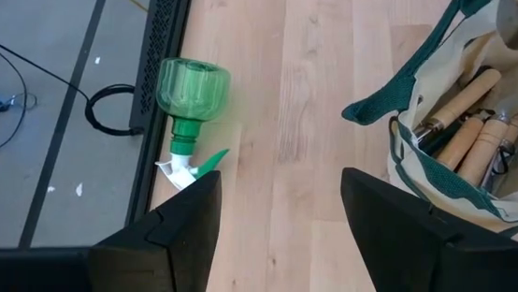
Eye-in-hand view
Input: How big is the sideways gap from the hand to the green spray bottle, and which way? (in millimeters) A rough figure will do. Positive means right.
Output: -77
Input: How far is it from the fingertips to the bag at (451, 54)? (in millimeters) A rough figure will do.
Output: 202
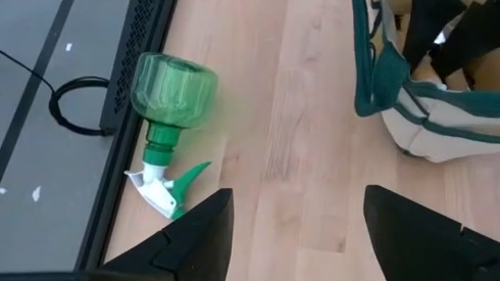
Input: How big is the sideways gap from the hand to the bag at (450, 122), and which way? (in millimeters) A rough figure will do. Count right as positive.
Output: +117
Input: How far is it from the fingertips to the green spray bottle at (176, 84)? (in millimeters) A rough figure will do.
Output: 262
